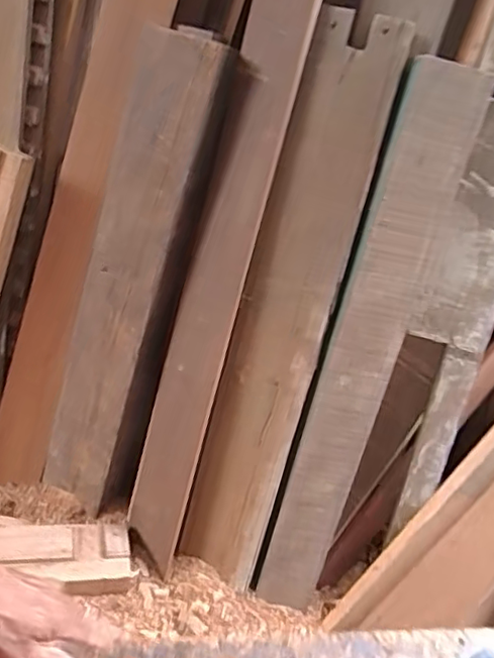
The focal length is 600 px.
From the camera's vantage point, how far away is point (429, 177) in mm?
866

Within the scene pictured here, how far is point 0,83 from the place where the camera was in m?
0.902

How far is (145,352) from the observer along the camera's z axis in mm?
1053

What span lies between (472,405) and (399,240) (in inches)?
15.71

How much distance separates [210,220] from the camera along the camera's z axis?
939mm

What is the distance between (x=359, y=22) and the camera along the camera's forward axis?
2.609 ft

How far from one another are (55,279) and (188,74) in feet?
1.322

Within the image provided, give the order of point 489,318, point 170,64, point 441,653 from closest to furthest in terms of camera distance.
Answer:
point 441,653
point 170,64
point 489,318

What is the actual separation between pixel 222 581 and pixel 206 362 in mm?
400

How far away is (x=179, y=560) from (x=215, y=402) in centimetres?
30.9

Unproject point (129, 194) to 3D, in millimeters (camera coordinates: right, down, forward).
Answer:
(-182, -209, 911)

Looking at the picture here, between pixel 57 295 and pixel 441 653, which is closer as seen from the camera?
pixel 441 653

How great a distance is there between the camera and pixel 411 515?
1103 mm

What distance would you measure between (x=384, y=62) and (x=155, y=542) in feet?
2.867

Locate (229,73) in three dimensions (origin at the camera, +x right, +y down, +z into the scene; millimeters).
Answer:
(-26, -363, 837)

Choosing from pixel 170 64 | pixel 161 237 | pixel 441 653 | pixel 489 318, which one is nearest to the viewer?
pixel 441 653

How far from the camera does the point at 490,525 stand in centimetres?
107.5

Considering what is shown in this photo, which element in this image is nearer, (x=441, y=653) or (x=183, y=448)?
(x=441, y=653)

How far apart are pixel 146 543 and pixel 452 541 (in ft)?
1.767

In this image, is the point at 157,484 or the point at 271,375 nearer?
the point at 271,375

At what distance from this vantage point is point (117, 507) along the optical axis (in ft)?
3.693

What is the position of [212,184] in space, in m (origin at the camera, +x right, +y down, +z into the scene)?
(-0.055, -0.226, 0.924)

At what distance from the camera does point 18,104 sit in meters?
0.916
